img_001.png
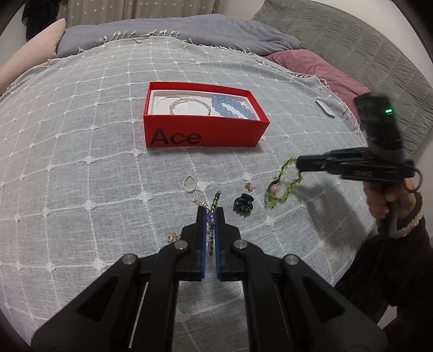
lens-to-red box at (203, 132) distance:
225 mm.
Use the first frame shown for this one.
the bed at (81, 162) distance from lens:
182 mm.
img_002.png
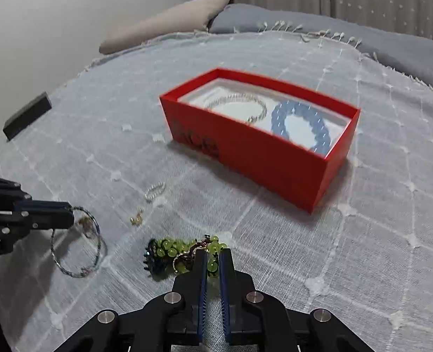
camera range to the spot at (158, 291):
127 mm.
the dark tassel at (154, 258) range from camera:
133 mm.
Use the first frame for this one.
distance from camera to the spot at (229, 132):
234 mm.
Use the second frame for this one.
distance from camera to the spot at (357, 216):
146 mm.
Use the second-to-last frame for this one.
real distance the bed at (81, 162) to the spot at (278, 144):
330 mm.
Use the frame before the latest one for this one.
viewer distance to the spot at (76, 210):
148 mm.
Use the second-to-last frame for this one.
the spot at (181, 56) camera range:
485 mm.
